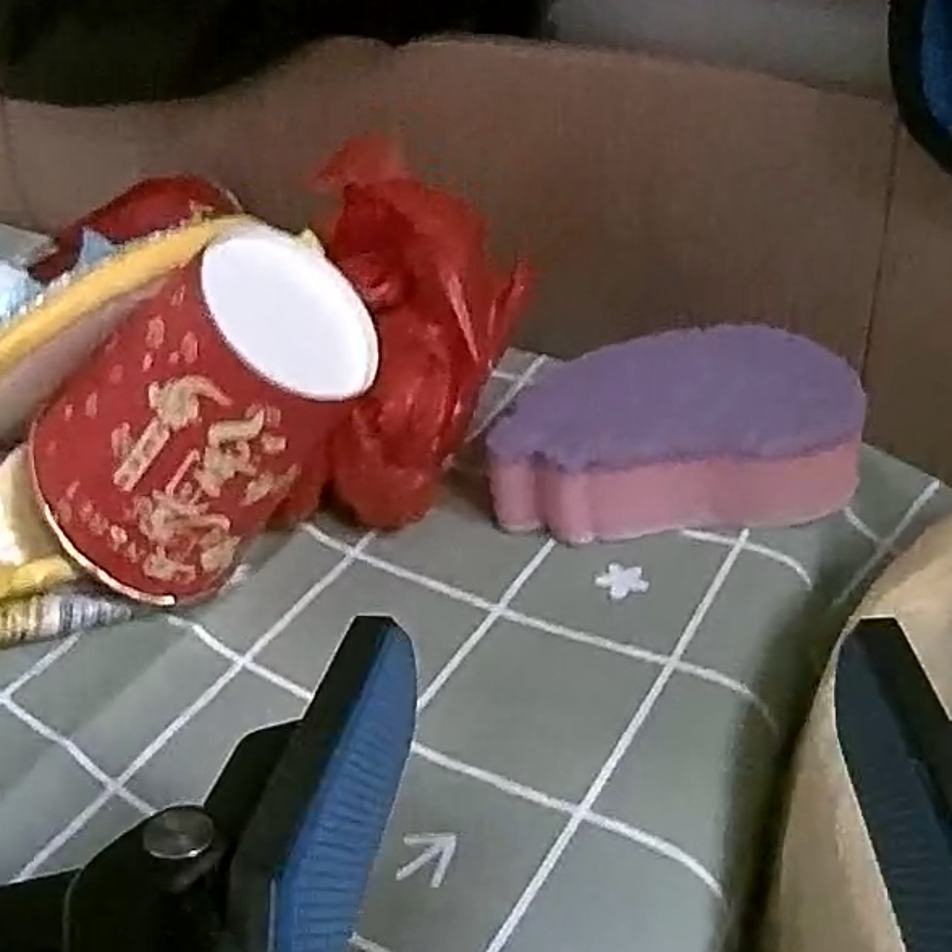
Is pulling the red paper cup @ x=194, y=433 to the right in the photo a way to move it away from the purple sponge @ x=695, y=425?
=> no
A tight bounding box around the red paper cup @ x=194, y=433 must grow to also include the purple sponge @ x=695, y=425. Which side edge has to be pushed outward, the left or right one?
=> right
